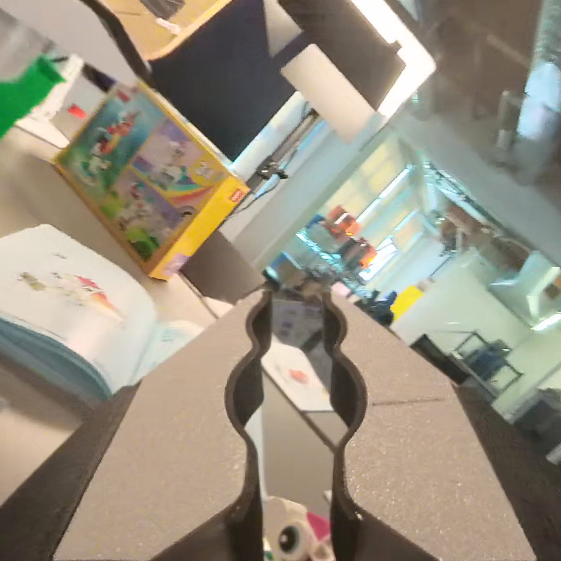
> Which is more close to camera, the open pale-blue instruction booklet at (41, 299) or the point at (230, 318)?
The point at (230, 318)
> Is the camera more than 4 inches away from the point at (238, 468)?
No
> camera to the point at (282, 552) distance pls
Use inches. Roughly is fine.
7 inches
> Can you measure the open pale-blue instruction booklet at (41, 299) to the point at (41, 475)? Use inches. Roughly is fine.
9 inches
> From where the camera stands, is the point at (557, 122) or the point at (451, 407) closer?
The point at (451, 407)
